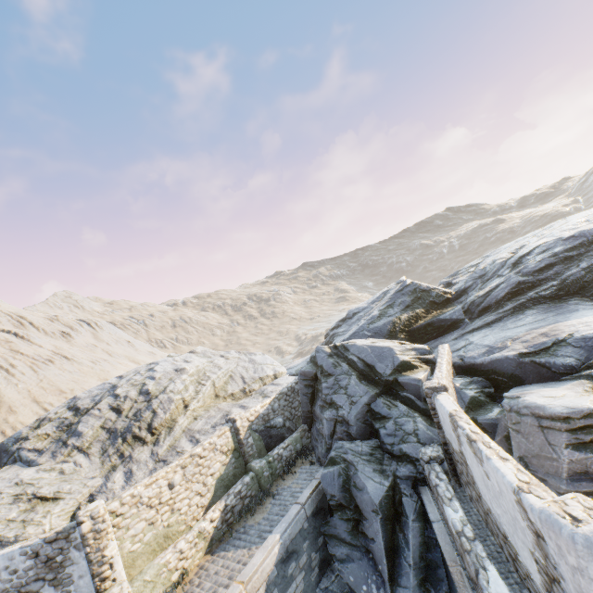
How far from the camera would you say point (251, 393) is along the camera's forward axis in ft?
65.5

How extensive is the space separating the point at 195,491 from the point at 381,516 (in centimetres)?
680

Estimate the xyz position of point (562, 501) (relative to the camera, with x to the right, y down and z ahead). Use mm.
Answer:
(3639, 2804, 4051)

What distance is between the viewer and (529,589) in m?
5.85

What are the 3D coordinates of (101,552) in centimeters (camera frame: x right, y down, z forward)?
(-561, 736, 852)

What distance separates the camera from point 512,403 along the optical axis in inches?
375

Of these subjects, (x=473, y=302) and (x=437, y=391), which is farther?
(x=473, y=302)

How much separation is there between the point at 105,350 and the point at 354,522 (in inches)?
2692

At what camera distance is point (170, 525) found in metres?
10.3

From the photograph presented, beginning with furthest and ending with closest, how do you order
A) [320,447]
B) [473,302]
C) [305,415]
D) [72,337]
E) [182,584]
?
[72,337]
[473,302]
[305,415]
[320,447]
[182,584]

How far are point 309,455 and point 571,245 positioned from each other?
17094 mm

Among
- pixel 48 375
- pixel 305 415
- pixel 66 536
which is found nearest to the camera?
pixel 66 536

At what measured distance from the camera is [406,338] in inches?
707

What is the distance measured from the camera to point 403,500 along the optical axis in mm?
9875

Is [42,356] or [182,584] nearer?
[182,584]

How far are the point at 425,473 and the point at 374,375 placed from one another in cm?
455

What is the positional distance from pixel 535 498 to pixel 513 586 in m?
3.56

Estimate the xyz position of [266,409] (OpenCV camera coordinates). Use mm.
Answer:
(-1558, 5823, 15336)

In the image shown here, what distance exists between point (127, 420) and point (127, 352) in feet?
194

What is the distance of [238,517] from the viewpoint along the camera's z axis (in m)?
11.3

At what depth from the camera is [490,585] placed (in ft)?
18.1

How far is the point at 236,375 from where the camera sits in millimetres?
22250

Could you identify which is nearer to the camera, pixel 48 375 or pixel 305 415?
pixel 305 415
